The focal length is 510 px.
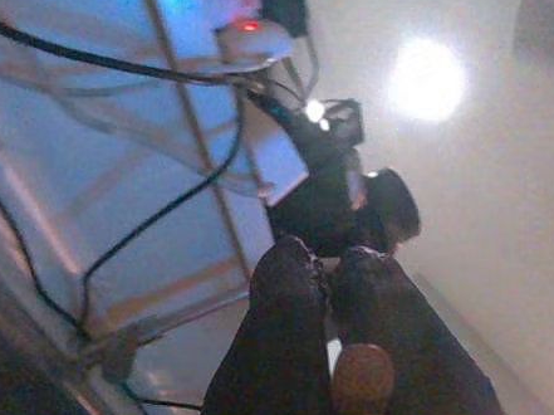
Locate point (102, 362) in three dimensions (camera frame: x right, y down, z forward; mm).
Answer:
(-166, 148, 479)

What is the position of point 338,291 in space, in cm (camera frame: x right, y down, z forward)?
(1.0, 1.4, 8.7)

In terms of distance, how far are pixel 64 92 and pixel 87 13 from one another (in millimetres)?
67

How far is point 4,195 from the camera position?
428mm

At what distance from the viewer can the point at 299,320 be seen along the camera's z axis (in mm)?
70

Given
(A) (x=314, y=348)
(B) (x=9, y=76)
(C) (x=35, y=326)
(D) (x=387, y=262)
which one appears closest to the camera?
(A) (x=314, y=348)

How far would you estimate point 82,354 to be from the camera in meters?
0.489

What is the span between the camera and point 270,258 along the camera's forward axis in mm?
90

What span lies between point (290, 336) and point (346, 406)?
1.1 cm

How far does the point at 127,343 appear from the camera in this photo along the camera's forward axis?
46.9 cm

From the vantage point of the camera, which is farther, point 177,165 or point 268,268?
point 177,165

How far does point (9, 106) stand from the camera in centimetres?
39.4

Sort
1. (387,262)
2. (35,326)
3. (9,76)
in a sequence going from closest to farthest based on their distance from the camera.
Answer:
(387,262) → (9,76) → (35,326)

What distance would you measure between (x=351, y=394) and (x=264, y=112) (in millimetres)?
444

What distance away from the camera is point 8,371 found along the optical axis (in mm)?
413

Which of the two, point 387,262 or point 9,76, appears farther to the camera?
point 9,76

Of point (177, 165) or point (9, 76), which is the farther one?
point (177, 165)

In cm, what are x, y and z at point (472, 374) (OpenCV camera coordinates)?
(2.5, 2.1, 6.3)

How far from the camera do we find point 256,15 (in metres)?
0.488

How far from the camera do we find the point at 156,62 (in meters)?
0.397

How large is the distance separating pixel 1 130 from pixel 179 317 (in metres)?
0.235

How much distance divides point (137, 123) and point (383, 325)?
38.9 cm

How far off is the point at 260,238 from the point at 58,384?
23.6 centimetres
